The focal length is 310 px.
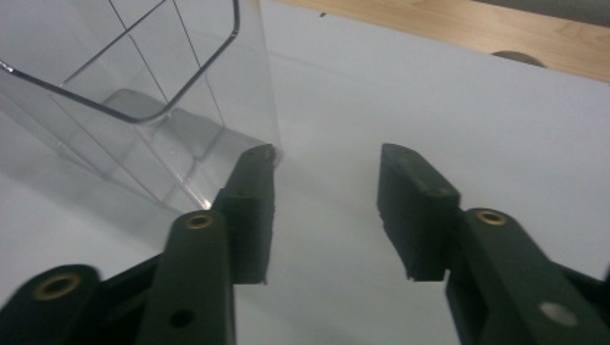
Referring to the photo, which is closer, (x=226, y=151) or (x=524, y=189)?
(x=226, y=151)

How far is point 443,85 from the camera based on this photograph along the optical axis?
8.00 inches

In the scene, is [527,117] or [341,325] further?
[527,117]

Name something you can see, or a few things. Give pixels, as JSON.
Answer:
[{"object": "box", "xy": [144, 79]}]

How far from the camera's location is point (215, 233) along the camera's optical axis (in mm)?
71

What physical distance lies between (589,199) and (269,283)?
16.6 centimetres

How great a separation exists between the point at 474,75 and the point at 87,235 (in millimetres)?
249

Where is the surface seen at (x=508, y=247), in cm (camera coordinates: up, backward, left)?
(-1.5, -6.2, -4.0)

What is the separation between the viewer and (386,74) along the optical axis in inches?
8.28

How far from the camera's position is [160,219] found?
16.1 cm

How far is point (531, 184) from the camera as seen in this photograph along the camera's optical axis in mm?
164

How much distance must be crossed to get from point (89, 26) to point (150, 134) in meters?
0.14

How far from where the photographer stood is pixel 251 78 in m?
0.12

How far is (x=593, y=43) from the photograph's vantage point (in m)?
0.25

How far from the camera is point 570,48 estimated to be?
24.9 cm

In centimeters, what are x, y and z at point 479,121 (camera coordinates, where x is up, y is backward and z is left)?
(3.1, -18.7, -10.5)

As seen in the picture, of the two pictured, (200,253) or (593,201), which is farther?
(593,201)

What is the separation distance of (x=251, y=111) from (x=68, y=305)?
9.0cm
